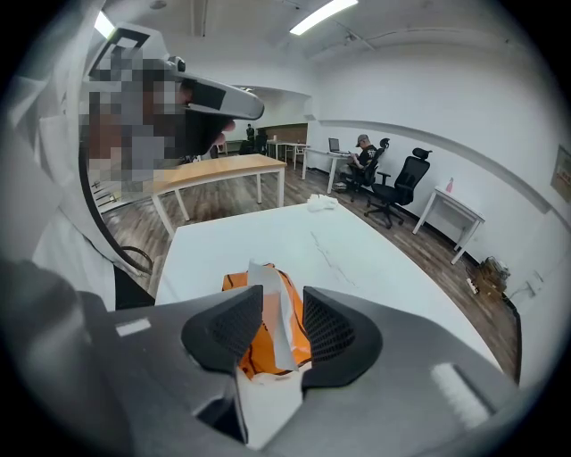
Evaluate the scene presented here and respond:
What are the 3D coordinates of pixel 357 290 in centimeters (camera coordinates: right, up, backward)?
(14.0, -13.1, -22.6)

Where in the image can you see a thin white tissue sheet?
[268, 299]

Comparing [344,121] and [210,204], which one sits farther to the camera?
[344,121]

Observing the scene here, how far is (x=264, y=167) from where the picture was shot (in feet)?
3.561

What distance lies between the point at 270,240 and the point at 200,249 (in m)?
0.185

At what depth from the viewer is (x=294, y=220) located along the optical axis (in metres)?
0.412

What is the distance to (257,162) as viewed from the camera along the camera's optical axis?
1161mm

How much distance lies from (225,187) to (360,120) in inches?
118.08

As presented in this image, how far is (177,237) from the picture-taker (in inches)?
13.20

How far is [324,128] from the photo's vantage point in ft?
9.488

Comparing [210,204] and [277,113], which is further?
[277,113]

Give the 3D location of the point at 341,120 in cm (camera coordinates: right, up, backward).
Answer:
(122.0, 222.1, -236.9)

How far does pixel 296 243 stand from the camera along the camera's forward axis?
13.12 inches

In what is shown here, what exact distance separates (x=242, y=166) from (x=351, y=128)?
260.7 centimetres

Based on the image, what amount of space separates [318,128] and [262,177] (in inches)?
77.50

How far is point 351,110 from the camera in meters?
2.052

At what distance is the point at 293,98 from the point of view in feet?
10.506

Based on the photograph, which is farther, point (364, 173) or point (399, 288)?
point (364, 173)
